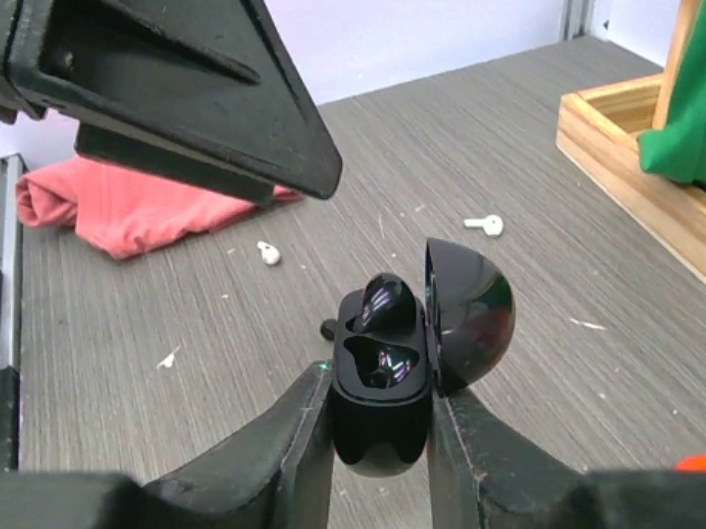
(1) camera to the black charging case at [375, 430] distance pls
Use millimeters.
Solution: It's 120 millimeters away.
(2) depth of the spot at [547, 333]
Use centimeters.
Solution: 40.2 centimeters, roughly.
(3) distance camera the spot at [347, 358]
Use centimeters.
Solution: 12.9 centimeters, roughly.
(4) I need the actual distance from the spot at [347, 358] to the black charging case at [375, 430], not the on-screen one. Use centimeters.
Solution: I get 1.7 centimeters.
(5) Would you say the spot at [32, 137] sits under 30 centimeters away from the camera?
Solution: no
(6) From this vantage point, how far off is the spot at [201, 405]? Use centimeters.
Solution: It's roughly 39.0 centimeters from the lens.
